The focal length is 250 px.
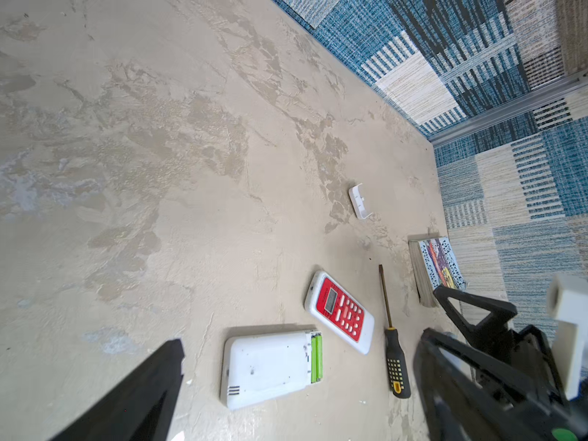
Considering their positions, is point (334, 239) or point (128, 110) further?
point (334, 239)

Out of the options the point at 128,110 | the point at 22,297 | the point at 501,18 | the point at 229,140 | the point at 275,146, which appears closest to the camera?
the point at 22,297

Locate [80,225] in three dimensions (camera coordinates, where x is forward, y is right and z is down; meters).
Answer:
(0.189, -0.160, 0.003)

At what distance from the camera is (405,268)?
1.684ft

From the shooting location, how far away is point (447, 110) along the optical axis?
2.309ft

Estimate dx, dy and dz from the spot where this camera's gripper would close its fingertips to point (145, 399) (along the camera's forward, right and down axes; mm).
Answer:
(-20, -44, 1)

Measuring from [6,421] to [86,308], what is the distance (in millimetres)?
64

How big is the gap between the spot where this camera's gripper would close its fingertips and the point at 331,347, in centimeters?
26.7

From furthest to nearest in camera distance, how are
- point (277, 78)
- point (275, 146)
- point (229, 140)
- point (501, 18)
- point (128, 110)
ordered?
point (501, 18) → point (277, 78) → point (275, 146) → point (229, 140) → point (128, 110)

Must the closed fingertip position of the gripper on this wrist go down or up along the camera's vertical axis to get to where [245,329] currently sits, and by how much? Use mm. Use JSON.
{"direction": "down", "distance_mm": 57}

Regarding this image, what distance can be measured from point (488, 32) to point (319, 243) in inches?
21.71

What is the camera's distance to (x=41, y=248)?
0.17m

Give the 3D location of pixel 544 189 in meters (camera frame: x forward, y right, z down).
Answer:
(0.613, 0.634, -0.074)

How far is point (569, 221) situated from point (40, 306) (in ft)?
3.00

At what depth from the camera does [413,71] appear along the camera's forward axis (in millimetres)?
576

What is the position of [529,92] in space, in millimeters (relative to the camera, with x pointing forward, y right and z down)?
(634, 625, -317)

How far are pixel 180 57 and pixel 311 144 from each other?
0.20 metres

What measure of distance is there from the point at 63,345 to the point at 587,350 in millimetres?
410

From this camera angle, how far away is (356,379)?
1.162 feet

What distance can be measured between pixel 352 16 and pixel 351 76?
95 mm

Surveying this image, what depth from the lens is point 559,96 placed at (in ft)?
1.99

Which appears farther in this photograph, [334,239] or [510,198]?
[510,198]

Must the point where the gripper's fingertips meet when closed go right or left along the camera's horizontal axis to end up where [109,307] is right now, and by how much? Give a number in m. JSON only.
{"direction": "left", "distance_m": 0.140}

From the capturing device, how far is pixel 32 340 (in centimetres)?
16.4

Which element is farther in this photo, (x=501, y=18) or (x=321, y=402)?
(x=501, y=18)

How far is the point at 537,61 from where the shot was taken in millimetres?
555

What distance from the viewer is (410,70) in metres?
0.57
